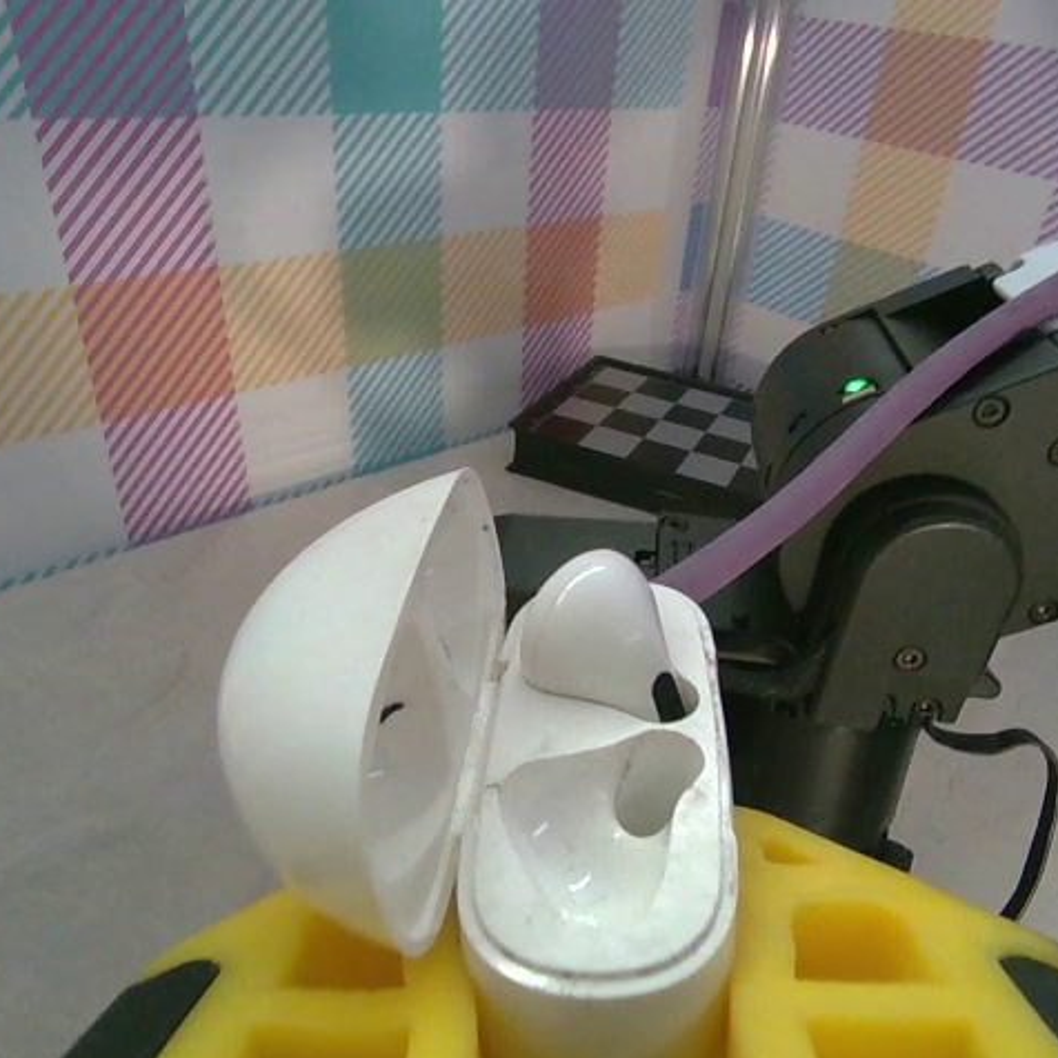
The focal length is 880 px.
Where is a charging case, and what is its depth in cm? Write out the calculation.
Location: (401, 767)
Edges: (291, 564), (729, 958)
Size in pixels = sqrt((729 - 291)**2 + (958 - 564)**2) = 589 px
True size ~ 4.3 cm
Depth = focal length * true size / size in pixels = 880 * 4.3 / 589 = 6.4 cm
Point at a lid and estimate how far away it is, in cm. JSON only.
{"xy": [361, 661], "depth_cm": 6.0}
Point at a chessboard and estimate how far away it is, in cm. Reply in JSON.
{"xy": [643, 438], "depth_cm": 69.1}
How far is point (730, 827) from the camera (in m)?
0.07
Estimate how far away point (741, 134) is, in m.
0.83
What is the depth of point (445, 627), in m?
0.07
